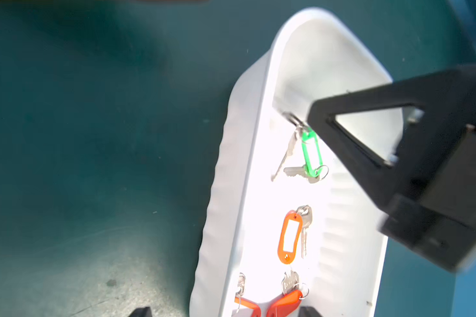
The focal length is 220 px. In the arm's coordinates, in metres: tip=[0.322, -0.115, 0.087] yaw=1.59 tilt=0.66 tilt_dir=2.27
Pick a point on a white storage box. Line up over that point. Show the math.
White storage box: pixel (318, 63)
Going straight down, the gripper lands at: (219, 300)
Offset right in the image ~ 0.083 m
Offset up in the image ~ 0.121 m
Image right, in the arm's axes = (cos(yaw), sin(yaw)) = (cos(1.59), sin(1.59)) = (-0.019, 1.000)
Image up, in the arm's axes = (-sin(yaw), cos(yaw)) = (-1.000, -0.019)
Move = offset right * image right + offset up * image up = 0.083 * (-0.019, 1.000) + 0.121 * (-1.000, -0.019) = (-0.123, 0.081) m
New position = tip + move = (0.322, -0.115) + (-0.123, 0.081) = (0.199, -0.034) m
Distance to move = sqrt((-0.123)**2 + 0.081**2) = 0.147 m
Lined up already (within 0.02 m)? 0.147 >= 0.02, so no
